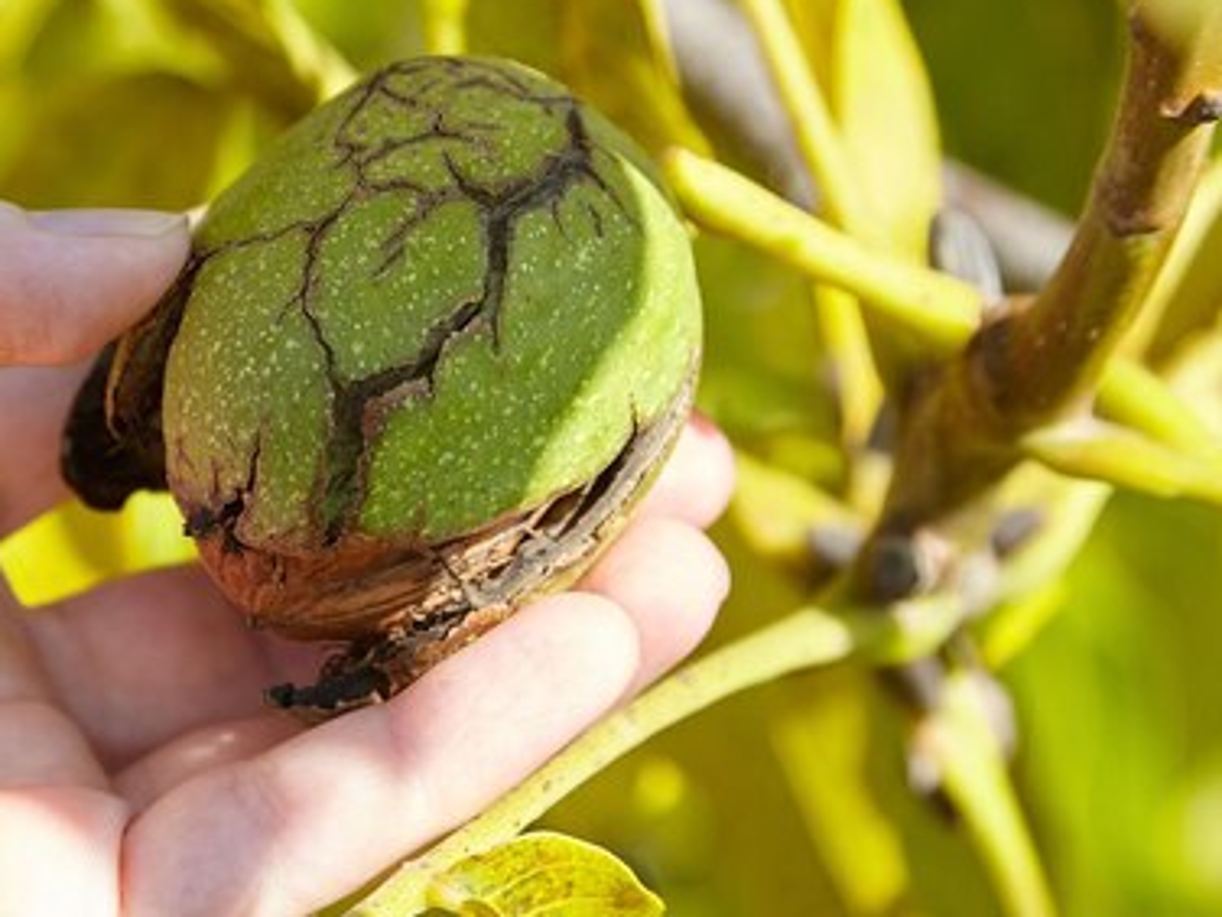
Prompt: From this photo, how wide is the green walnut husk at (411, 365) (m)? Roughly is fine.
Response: 0.04 metres

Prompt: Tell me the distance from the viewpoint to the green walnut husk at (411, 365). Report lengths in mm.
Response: 277 millimetres

